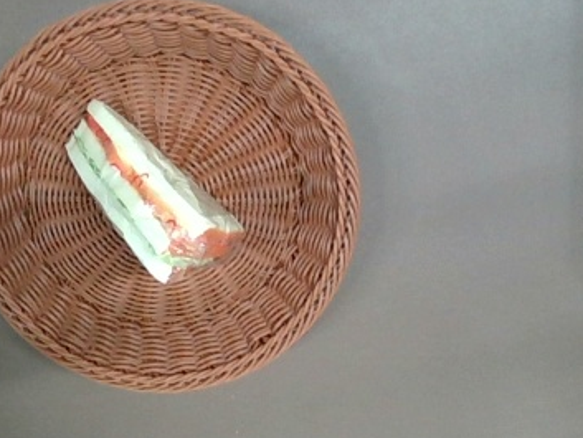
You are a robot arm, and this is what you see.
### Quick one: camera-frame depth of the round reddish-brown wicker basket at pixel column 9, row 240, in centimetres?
The camera is 47.3 cm from the round reddish-brown wicker basket at pixel column 9, row 240.

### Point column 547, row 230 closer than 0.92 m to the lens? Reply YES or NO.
YES

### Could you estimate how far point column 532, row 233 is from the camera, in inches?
Around 22.2 in.

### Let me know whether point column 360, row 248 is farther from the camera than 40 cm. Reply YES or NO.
YES

